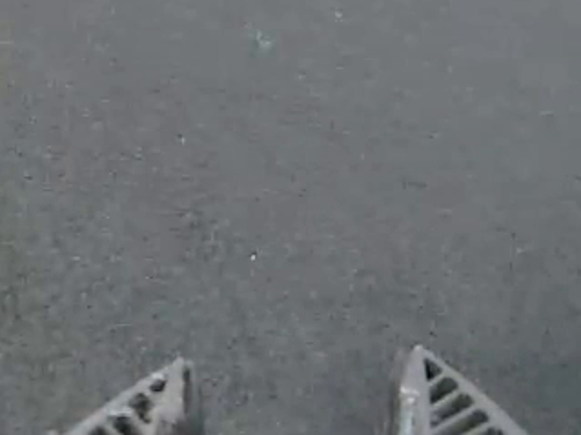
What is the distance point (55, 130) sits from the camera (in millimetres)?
260

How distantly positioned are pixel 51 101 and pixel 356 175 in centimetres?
10.1

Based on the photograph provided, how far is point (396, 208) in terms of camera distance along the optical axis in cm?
24.1

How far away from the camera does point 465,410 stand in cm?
11.5

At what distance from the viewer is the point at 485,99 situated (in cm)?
26.6

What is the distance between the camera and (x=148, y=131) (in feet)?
0.850

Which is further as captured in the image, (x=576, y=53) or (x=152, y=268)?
(x=576, y=53)

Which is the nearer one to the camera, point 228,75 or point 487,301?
point 487,301

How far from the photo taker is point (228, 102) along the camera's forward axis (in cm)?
26.7

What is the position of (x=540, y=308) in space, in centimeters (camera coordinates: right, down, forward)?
(6.6, 2.4, 22.1)

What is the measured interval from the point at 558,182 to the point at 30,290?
15.4 centimetres

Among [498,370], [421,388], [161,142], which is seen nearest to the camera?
[421,388]

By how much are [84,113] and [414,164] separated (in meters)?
0.105

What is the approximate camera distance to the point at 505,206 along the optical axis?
0.241 m

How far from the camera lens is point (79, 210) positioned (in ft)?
0.790

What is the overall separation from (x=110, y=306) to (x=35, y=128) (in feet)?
0.237

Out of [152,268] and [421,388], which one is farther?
[152,268]

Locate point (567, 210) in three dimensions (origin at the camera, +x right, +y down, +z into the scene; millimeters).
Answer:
(79, -2, 240)

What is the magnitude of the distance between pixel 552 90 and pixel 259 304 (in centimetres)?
12.0

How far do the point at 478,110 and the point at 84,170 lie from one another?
0.123 m

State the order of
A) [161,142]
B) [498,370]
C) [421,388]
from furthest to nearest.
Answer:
[161,142] > [498,370] > [421,388]

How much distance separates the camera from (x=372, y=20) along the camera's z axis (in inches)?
11.37

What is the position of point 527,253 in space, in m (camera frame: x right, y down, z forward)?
(0.066, 0.010, 0.231)
